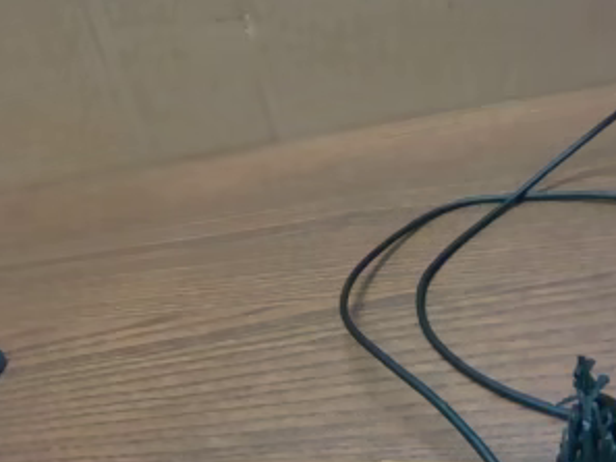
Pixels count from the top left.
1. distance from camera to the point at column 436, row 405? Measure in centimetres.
It's roughly 31.6 centimetres from the lens.
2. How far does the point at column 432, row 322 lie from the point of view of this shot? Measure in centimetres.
Depth: 38.7 centimetres.
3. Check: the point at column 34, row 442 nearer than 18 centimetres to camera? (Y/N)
N
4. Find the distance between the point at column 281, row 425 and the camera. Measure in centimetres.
Depth: 34.7 centimetres.
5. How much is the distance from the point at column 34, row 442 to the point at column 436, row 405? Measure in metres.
roughly 0.223 metres
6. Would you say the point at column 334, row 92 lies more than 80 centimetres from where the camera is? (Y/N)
N
